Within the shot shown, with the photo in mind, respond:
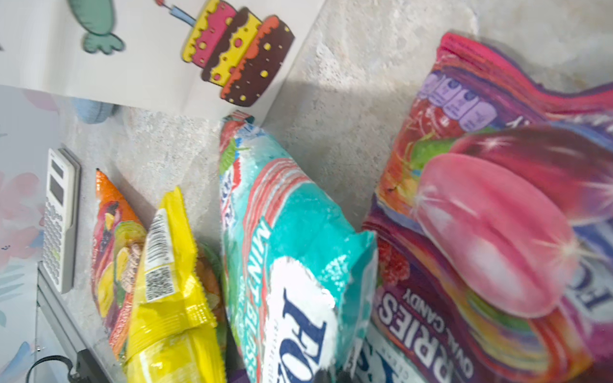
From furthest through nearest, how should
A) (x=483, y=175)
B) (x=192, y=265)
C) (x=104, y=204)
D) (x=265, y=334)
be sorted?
(x=104, y=204) → (x=192, y=265) → (x=265, y=334) → (x=483, y=175)

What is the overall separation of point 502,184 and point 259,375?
0.348 feet

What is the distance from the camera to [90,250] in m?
0.420

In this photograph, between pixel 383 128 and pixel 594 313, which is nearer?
pixel 594 313

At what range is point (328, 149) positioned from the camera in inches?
7.14

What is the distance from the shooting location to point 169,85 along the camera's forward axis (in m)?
0.169

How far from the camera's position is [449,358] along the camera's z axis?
0.309ft

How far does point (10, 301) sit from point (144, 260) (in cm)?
54.6

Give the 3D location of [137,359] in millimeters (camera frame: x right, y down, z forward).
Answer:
(-90, 85, 183)

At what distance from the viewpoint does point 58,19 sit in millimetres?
131

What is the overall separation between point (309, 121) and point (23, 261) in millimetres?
604

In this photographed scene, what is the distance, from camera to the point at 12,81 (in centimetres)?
13.6

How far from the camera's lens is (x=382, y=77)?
15.8 cm

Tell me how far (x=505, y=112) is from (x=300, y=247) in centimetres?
8.0

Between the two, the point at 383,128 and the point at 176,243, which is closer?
the point at 383,128

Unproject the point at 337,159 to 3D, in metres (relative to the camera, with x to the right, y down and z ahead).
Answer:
(0.017, -0.016, 0.178)

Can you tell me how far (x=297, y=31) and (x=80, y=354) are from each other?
1.546ft

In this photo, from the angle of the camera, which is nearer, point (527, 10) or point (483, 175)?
point (483, 175)

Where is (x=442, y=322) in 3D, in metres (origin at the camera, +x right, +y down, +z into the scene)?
(0.043, 0.039, 0.098)

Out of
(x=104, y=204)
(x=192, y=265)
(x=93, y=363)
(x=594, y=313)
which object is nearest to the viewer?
(x=594, y=313)

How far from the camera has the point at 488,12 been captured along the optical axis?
0.127 metres

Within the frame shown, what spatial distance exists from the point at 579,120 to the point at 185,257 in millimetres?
189

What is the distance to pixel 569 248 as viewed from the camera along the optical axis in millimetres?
65
